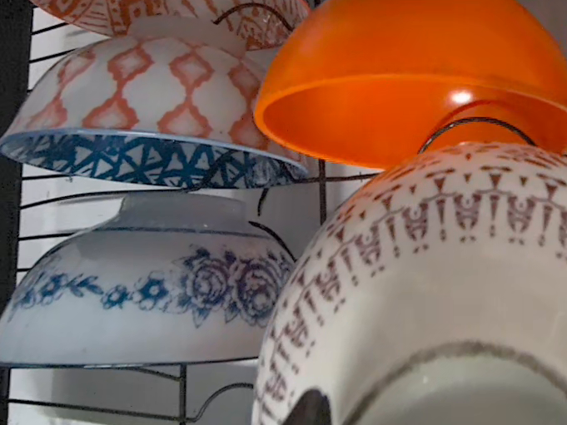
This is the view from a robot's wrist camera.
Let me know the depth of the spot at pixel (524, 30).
Its depth is about 0.149 meters.

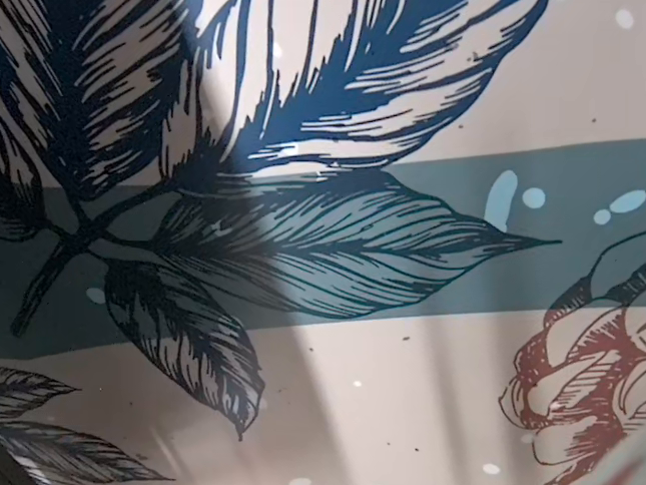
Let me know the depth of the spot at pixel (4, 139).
Its depth is about 0.321 meters.

